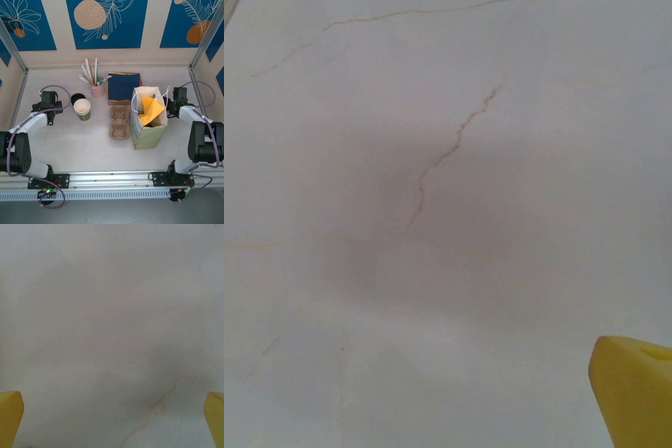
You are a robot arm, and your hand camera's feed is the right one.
- the thin brown vein at <456, 147> offset left or right (cm; count right as positive): +3.1
- the thin brown vein at <456, 147> distance along gripper axis (cm): 13.2
- the thin brown vein at <456, 147> above/below tool axis (wrist cam) (cm; positive means down): -1.8
